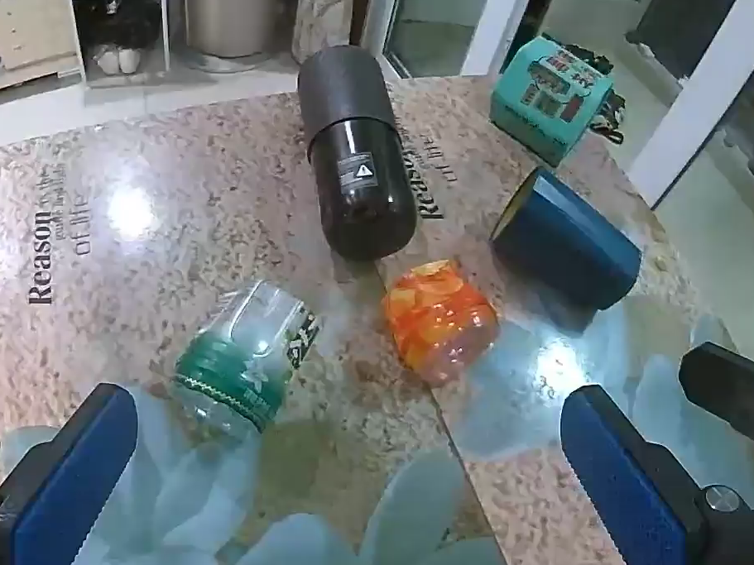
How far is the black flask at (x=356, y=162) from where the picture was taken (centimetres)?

34.7 centimetres.

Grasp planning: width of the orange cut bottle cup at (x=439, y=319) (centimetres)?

6.4 centimetres.

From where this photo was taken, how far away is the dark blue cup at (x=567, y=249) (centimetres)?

35.7 centimetres.

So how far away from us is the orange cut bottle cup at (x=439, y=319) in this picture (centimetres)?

29.5 centimetres.

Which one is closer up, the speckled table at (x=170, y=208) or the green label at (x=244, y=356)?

The green label.

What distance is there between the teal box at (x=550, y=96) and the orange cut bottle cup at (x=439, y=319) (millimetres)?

260 millimetres.

